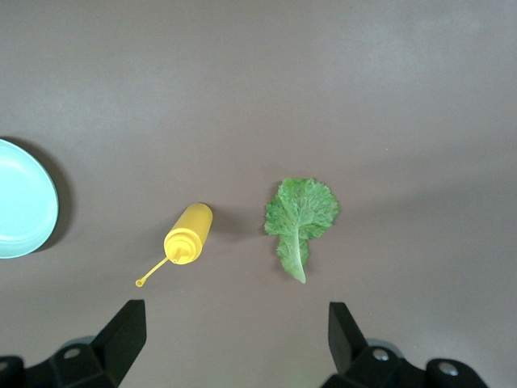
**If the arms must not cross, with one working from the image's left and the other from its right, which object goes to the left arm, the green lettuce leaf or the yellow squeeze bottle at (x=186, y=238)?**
The yellow squeeze bottle.

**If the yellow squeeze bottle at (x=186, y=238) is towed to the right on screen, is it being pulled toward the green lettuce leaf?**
Yes.

